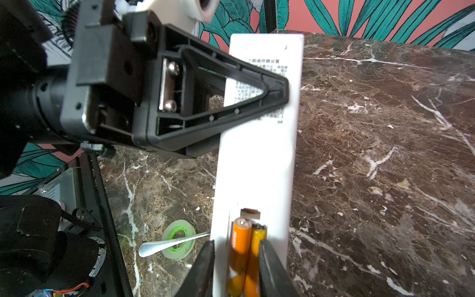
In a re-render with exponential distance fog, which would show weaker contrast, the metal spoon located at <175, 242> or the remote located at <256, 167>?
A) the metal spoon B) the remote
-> A
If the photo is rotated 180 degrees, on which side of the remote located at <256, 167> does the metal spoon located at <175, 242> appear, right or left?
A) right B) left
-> A
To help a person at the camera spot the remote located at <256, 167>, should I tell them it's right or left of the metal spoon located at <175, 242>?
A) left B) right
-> B
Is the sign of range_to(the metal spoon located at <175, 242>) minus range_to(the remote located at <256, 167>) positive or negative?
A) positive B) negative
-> A
